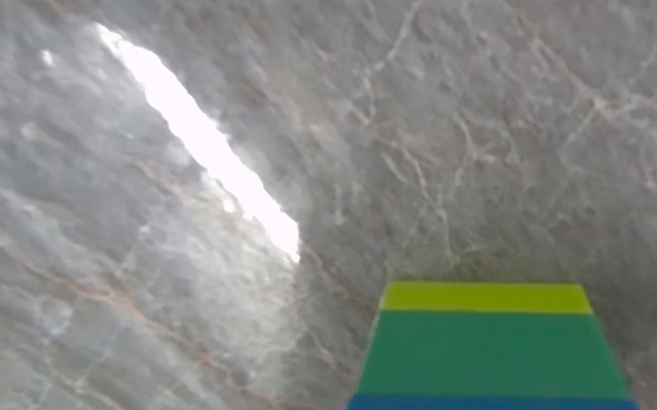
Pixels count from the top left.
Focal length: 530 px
the spot at pixel (11, 139) depth (from camera) = 93 millimeters.
the spot at pixel (287, 302) z distance from camera = 90 millimeters.
the spot at pixel (21, 247) depth (from camera) = 97 millimeters.
lens-to-spot at pixel (324, 93) distance = 80 millimeters.
distance the spot at pixel (21, 247) to the spot at pixel (324, 93) = 55 millimeters.
depth at the spot at pixel (463, 190) = 79 millimeters.
the spot at pixel (318, 281) depth from viewpoint = 88 millimeters.
